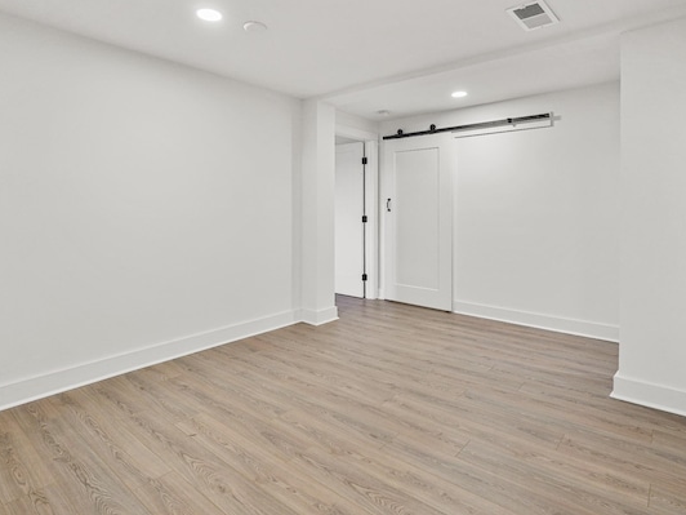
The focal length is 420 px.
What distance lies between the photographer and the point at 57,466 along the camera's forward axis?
2.11 m

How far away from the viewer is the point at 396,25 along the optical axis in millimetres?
2858

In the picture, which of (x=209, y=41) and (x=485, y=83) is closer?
(x=209, y=41)

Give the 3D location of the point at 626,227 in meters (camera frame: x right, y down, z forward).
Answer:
(1.85, -0.19, 2.69)

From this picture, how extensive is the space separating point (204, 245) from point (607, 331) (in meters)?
3.94

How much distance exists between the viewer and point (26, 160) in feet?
9.35

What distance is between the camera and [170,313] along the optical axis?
369cm

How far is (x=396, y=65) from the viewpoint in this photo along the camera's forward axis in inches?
142

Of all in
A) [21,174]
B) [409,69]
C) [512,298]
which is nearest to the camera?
[21,174]

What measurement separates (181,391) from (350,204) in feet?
12.7

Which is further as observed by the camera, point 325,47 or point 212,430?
point 325,47

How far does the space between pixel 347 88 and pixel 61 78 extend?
2.40 m

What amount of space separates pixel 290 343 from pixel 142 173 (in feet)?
6.38

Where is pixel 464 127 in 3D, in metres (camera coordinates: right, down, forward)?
(1.44, -1.54, 4.97)

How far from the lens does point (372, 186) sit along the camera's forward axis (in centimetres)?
593

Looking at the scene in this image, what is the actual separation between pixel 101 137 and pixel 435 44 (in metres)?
2.56

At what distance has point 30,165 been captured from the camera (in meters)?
2.87

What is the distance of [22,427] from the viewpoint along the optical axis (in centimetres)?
251

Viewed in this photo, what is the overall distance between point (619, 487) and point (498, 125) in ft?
12.6

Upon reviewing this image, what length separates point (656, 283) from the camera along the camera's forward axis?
259 centimetres

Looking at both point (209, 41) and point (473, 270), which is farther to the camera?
point (473, 270)

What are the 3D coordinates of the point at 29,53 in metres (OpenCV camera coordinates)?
(-2.03, -1.32, 2.84)

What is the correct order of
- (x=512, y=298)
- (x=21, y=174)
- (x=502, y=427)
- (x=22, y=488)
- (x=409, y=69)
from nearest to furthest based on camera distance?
(x=22, y=488) < (x=502, y=427) < (x=21, y=174) < (x=409, y=69) < (x=512, y=298)
